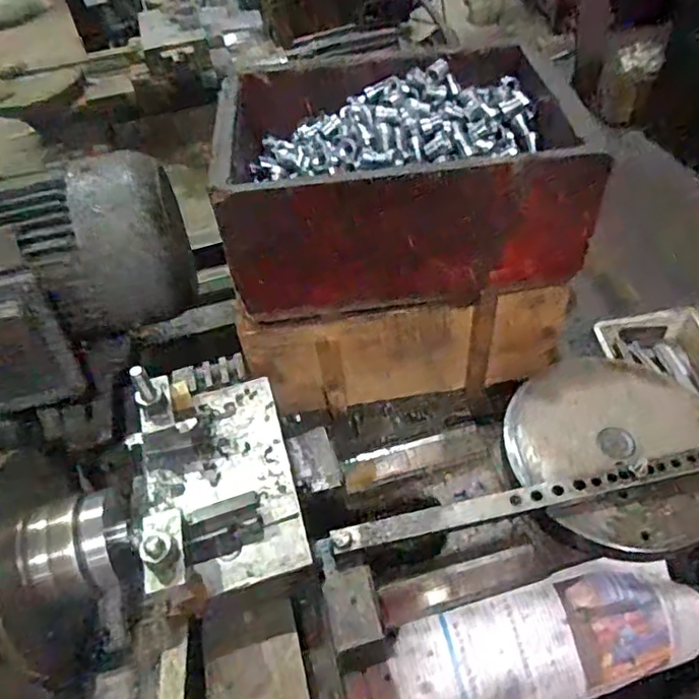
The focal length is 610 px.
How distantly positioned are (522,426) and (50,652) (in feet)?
1.371

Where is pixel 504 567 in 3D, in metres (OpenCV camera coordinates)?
(0.124, 0.175, 0.486)

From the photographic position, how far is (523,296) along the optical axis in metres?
0.625

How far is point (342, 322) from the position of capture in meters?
0.632

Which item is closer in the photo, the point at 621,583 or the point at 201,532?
the point at 201,532

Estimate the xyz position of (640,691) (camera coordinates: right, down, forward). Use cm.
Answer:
(34.5, 40.5, 71.7)

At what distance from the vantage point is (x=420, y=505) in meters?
0.551

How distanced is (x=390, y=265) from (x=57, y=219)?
1.111 ft

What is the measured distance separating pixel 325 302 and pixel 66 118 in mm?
848

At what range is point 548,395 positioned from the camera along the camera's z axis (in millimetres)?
571

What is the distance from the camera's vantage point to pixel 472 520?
0.483 metres

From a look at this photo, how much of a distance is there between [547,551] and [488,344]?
0.246m

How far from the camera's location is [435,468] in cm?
56.2

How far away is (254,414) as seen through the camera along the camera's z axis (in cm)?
51.2

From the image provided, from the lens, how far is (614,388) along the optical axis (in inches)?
22.41

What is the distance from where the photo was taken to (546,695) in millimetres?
520

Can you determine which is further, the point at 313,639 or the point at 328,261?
the point at 328,261

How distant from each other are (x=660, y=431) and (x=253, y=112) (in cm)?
53.3

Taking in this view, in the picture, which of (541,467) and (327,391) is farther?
(327,391)

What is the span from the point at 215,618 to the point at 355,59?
0.577 meters

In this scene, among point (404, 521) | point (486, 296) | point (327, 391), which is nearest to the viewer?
point (404, 521)

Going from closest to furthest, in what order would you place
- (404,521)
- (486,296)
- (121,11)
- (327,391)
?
(404,521) → (486,296) → (327,391) → (121,11)

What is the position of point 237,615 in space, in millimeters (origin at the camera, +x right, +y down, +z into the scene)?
(-82, 194, 442)
